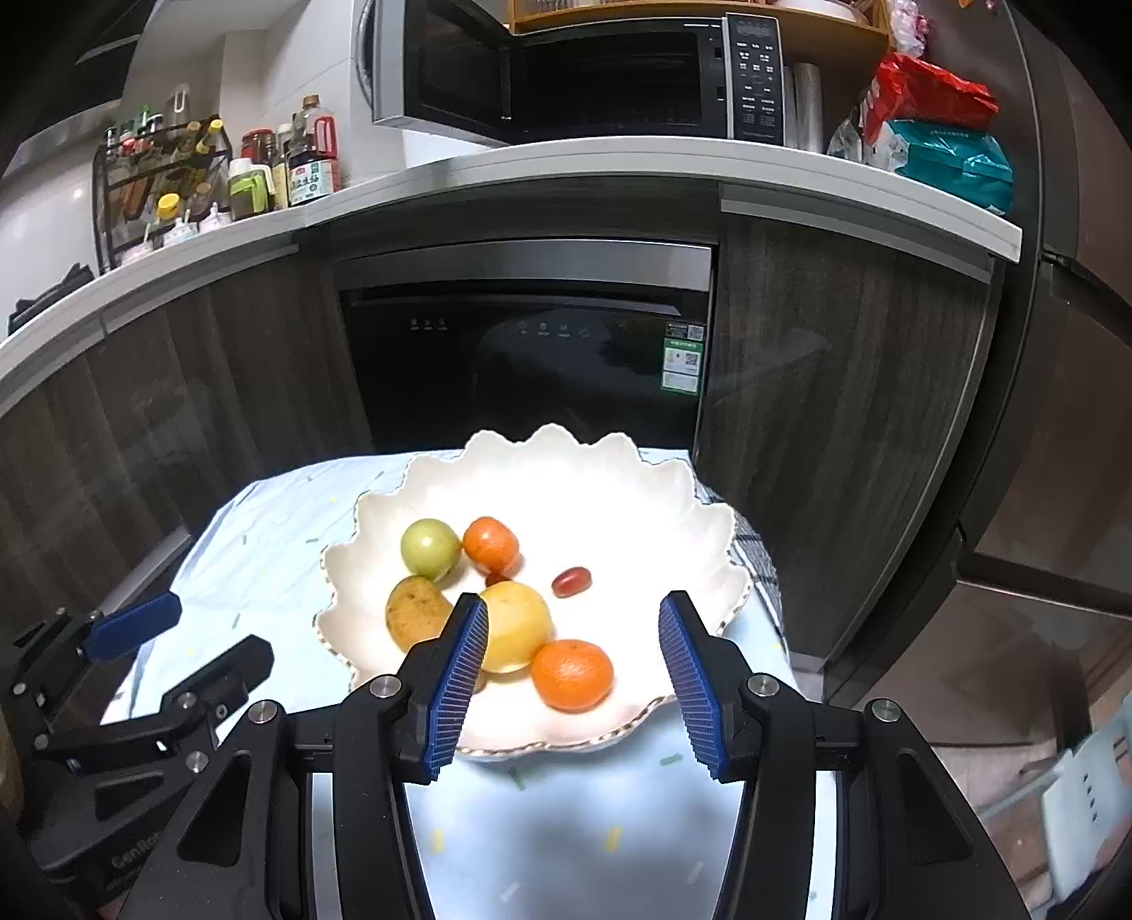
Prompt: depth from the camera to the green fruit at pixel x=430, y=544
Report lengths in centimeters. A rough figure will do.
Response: 30 cm.

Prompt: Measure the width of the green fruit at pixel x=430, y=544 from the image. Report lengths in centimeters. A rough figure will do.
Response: 4 cm.

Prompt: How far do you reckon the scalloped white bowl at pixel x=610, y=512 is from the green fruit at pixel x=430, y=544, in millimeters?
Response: 148 mm.

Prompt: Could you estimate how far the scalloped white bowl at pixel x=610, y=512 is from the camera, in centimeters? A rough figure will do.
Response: 36 cm.

